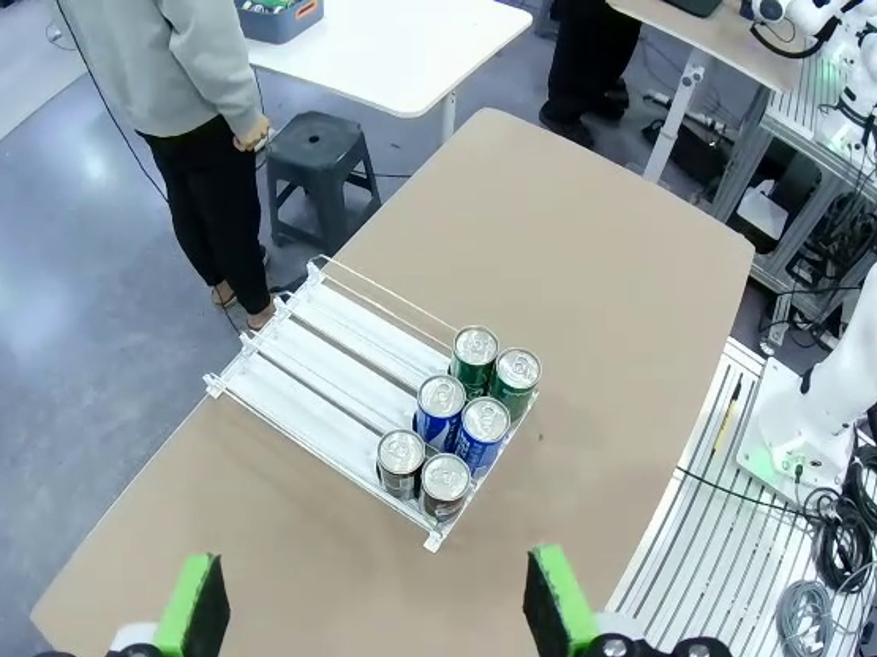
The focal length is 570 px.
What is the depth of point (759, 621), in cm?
71.2
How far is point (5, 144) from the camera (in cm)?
250.0
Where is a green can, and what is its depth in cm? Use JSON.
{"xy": [474, 351], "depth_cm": 62.8}
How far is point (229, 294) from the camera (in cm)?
179.9
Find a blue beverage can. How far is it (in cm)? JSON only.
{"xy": [485, 417], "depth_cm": 59.1}
